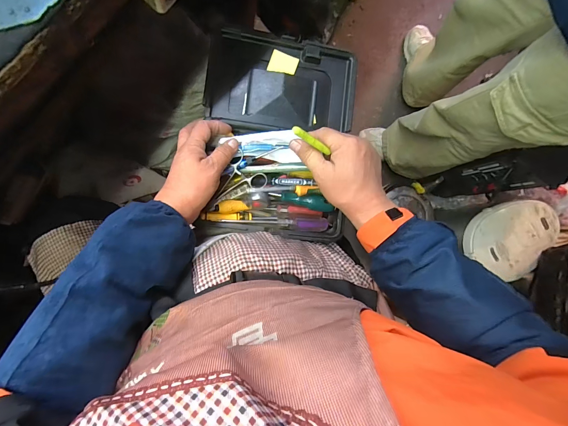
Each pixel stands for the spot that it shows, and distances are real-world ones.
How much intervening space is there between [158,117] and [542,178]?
3.270 feet

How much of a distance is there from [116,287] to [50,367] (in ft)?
0.258

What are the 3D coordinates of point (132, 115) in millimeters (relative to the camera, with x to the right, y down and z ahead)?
(-408, -261, 782)

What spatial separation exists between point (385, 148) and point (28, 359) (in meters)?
1.080

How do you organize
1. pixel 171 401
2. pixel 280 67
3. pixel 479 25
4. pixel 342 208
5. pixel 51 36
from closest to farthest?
pixel 171 401 → pixel 51 36 → pixel 342 208 → pixel 280 67 → pixel 479 25

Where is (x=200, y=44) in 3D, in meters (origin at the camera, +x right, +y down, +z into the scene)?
(-0.209, -0.419, 0.736)

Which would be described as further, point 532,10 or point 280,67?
point 532,10

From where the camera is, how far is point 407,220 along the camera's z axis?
369mm

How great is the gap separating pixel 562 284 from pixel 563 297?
0.139ft

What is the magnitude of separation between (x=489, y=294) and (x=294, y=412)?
26.7 centimetres

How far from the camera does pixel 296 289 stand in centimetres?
29.0

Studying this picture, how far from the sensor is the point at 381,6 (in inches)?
47.35

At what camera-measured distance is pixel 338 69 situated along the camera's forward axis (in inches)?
20.41

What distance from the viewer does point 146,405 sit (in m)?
0.148

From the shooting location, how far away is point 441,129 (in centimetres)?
73.7

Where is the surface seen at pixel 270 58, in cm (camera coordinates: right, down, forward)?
(-2.3, -25.6, 49.5)

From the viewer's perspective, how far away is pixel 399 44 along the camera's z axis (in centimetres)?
119.7

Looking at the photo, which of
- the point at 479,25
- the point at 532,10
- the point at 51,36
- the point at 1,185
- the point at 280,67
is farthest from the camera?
the point at 1,185

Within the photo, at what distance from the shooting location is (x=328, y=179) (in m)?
0.382

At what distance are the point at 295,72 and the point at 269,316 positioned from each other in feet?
1.346

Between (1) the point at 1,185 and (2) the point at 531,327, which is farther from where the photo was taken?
(1) the point at 1,185

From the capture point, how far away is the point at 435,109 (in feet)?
2.344

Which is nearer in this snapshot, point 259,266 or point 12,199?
point 259,266
